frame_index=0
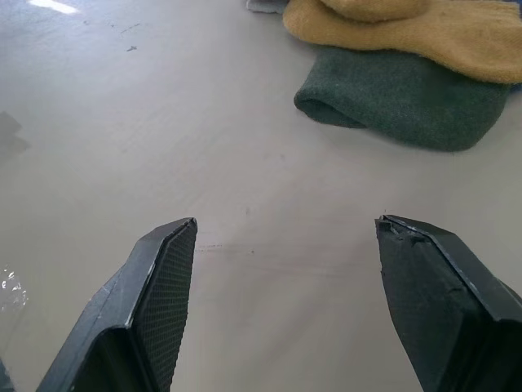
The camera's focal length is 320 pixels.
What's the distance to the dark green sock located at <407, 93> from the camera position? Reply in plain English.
The photo places the dark green sock located at <407, 93> at a depth of 0.185 meters.
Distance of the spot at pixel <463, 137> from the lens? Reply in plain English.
The spot at pixel <463, 137> has a depth from the camera of 0.169 meters.
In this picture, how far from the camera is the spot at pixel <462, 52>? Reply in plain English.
The distance from the camera to the spot at pixel <462, 52> is 0.182 meters.
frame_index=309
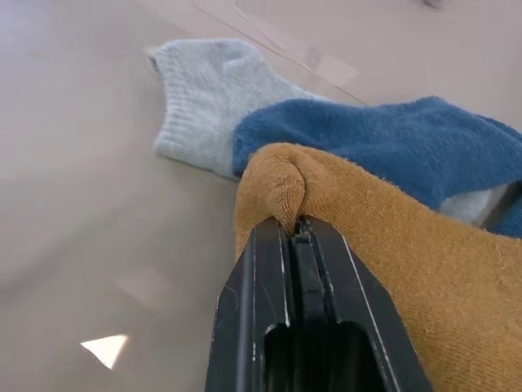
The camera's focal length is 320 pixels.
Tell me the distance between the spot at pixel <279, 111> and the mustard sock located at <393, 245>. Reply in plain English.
The distance from the spot at pixel <279, 111> to the mustard sock located at <393, 245> is 0.074 meters.
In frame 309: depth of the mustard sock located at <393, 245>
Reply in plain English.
Relative to the camera, the mustard sock located at <393, 245> sits at a depth of 0.106 meters.
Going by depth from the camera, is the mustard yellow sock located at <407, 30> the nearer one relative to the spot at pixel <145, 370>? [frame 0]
Nope
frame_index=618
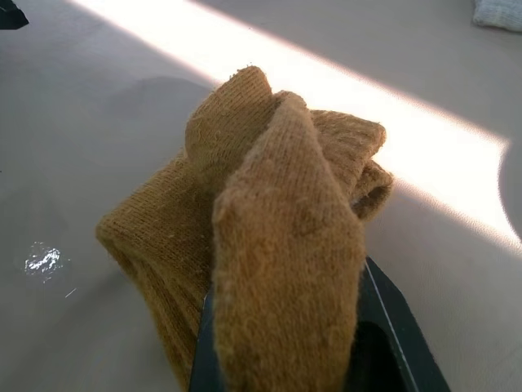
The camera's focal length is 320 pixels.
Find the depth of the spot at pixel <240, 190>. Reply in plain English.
As far as I can tell, the spot at pixel <240, 190> is 0.061 meters from the camera.
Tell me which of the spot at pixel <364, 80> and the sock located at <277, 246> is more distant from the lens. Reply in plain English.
Comparing the spot at pixel <364, 80> with the sock located at <277, 246>, the object at greater depth is the spot at pixel <364, 80>.
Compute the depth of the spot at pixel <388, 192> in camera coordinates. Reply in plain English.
From the viewpoint of this photo, the spot at pixel <388, 192> is 0.103 meters away.
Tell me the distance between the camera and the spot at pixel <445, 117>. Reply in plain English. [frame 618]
The distance between the lens and the spot at pixel <445, 117> is 0.127 meters.
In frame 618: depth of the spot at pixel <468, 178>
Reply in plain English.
The camera's distance to the spot at pixel <468, 178> comes out to 0.112 meters.
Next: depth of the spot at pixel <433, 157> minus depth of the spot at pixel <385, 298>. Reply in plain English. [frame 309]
From the viewpoint, the spot at pixel <433, 157> is farther than the spot at pixel <385, 298> by approximately 0.071 meters.
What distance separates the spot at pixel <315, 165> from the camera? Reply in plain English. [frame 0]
The range from the camera to the spot at pixel <315, 165> is 0.184 meters.
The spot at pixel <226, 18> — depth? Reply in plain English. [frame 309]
Seen from the camera, the spot at pixel <226, 18> lies at a depth of 0.242 meters.
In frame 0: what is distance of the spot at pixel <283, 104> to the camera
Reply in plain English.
The z-distance from the camera to the spot at pixel <283, 104> is 0.217 meters.
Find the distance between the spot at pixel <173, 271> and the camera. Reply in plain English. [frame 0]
Looking through the camera, the spot at pixel <173, 271> is about 0.077 meters away.
